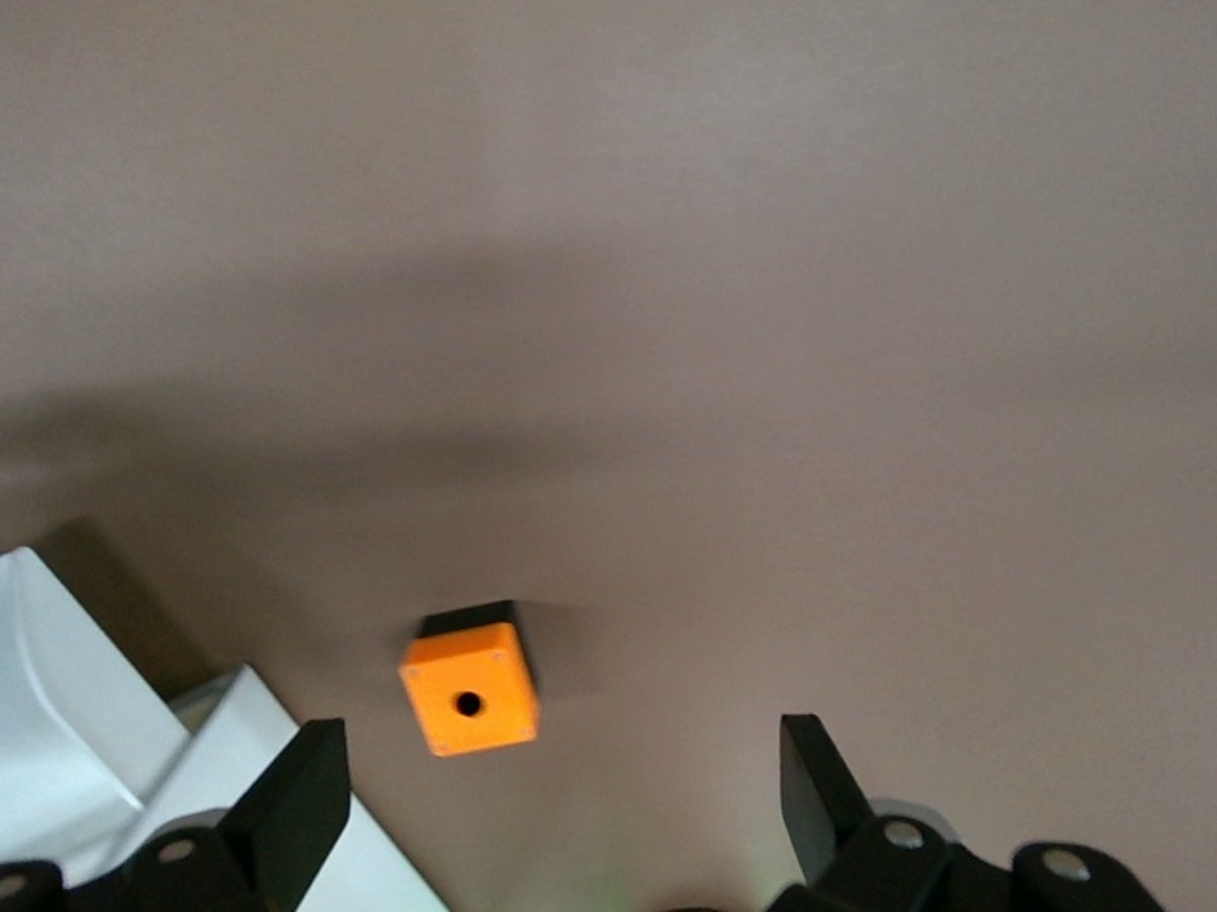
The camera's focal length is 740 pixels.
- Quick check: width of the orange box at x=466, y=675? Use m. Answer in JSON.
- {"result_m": 0.082}
